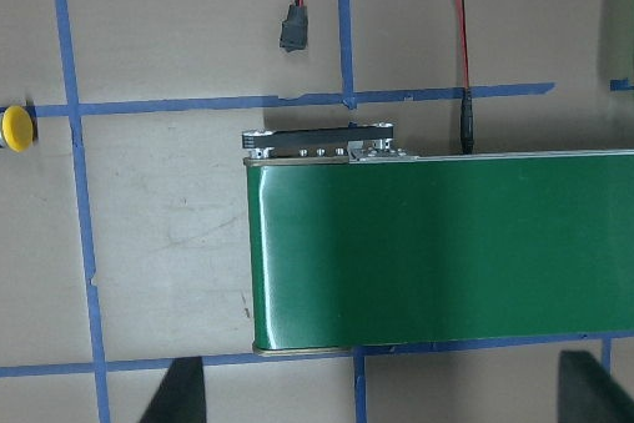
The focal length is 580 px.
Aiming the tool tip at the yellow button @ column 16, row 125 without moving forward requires 27.4 centimeters left and 4.9 centimeters up.
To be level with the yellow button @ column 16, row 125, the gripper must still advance 32.1 centimeters.
